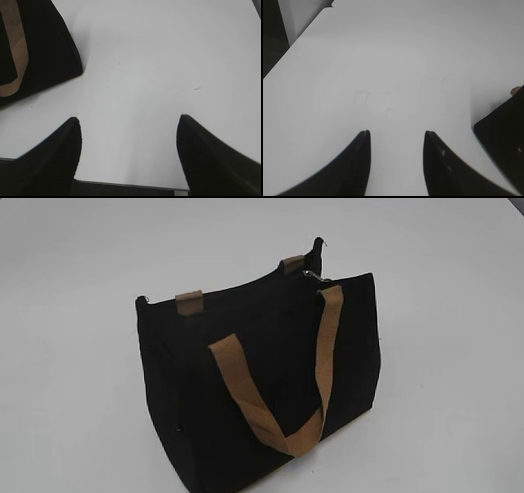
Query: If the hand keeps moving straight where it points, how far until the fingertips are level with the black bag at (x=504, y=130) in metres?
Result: 0.185 meters.
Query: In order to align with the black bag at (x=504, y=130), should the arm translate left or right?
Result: Right.
